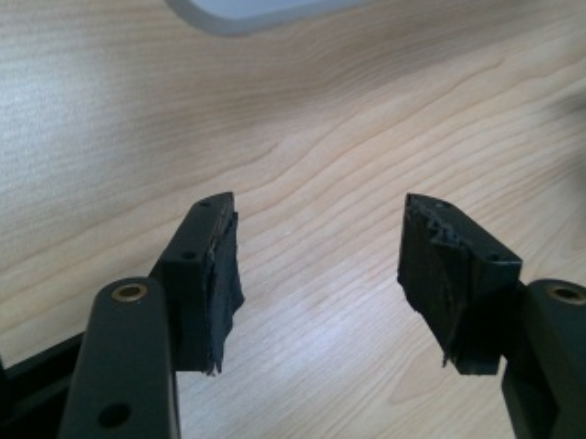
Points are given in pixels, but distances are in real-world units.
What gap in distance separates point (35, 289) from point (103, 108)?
5.9 cm

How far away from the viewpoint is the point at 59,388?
0.062 metres

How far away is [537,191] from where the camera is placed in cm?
24.4

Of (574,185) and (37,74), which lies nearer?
(37,74)

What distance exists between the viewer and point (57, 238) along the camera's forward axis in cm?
11.8

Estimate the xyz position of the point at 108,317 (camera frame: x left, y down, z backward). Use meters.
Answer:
(0.030, 0.016, -0.063)

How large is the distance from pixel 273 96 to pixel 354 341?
0.109m

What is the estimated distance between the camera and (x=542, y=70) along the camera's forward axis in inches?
9.74

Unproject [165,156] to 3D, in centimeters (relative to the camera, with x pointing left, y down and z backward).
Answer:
(4.4, -2.2, -13.4)

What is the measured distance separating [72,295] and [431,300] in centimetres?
10.4

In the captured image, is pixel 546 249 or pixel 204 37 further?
pixel 546 249

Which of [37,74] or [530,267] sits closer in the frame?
[37,74]

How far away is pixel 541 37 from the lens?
0.246 meters

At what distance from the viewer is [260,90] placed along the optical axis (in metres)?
0.152

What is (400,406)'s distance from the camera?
189mm

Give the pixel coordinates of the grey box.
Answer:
(259, 10)

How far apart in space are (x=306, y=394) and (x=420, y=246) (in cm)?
9.9

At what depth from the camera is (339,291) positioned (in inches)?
6.74
